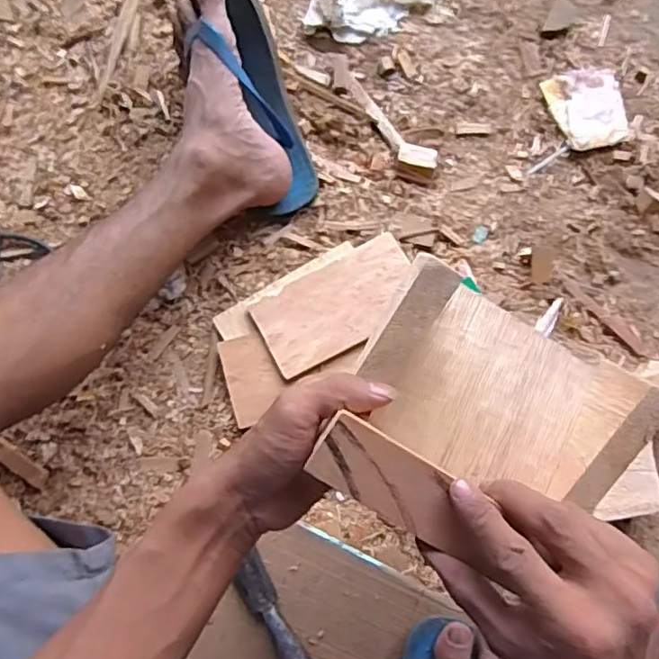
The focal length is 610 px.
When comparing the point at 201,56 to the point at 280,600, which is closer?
the point at 280,600

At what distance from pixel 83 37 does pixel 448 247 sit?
1.574 feet

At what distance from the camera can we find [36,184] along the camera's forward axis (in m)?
0.692

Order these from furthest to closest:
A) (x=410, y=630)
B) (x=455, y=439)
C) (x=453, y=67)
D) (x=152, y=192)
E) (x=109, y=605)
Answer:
(x=453, y=67)
(x=152, y=192)
(x=410, y=630)
(x=455, y=439)
(x=109, y=605)

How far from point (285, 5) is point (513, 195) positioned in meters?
0.350

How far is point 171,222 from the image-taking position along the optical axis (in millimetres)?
566

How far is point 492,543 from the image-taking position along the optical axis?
27.7 cm

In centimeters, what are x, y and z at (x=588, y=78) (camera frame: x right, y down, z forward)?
(29.4, -28.3, 70.2)

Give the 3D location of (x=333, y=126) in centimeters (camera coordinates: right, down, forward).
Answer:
(0.5, -23.0, 71.0)

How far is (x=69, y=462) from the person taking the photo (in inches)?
24.15

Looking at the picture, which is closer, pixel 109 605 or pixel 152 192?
pixel 109 605

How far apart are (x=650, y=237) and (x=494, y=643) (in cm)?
51.6

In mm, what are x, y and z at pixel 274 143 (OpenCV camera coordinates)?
(-55, -187, 631)

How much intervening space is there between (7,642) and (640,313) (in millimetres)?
635

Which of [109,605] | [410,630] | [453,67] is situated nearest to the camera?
[109,605]

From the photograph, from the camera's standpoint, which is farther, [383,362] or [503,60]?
[503,60]

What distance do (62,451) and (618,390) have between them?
1.698 ft

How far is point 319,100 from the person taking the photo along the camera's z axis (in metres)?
0.715

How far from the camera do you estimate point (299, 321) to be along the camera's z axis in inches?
24.48

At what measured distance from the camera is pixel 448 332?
1.287 feet

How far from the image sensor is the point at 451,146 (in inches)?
27.27

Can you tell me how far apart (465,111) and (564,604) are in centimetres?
58.5

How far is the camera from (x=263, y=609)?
517 mm
